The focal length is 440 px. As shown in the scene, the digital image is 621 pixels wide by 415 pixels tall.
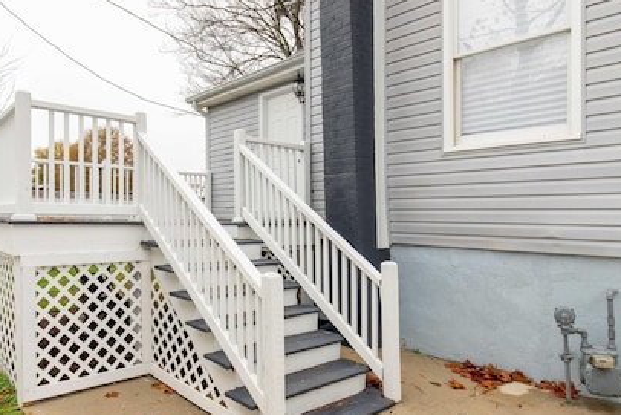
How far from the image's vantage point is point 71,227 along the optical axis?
344cm

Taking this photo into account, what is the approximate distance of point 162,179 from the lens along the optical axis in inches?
144

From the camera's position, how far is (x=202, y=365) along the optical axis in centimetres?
325

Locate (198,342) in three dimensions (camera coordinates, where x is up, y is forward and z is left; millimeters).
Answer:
(-1047, 3308, 882)

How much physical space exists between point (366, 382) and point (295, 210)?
1688mm

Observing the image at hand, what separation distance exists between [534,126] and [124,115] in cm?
353

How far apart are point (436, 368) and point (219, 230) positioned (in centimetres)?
254

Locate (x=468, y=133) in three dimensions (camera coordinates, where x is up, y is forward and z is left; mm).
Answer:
(674, 4420, -1433)

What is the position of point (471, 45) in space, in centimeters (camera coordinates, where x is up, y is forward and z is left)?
(148, 440, -144)

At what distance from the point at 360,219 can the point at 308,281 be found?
922 millimetres

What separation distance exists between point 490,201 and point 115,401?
3639mm

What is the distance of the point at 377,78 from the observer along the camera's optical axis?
492cm

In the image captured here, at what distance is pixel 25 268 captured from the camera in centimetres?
319

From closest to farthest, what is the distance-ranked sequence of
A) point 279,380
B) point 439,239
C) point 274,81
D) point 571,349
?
1. point 279,380
2. point 571,349
3. point 439,239
4. point 274,81

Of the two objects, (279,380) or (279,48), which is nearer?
(279,380)

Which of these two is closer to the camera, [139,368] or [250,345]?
[250,345]

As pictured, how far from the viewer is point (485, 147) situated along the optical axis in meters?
4.25

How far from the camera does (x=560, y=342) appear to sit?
152 inches

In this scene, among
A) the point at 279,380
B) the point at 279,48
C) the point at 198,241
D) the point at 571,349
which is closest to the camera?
the point at 279,380

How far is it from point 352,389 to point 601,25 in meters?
3.29

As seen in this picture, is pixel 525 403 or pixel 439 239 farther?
pixel 439 239

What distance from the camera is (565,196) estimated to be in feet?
12.6

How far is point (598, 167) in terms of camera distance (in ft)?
12.1
